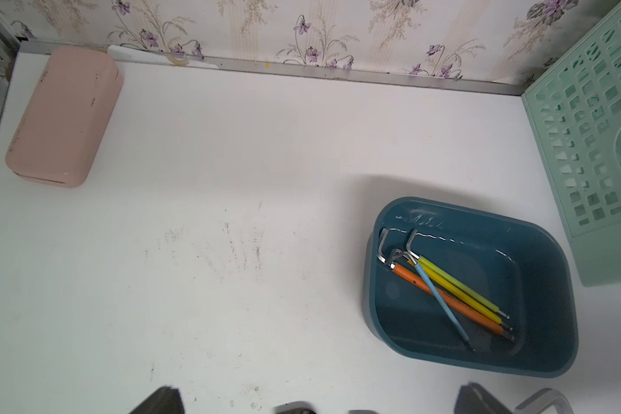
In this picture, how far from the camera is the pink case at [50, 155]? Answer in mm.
319 mm
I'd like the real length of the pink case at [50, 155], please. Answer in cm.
16 cm
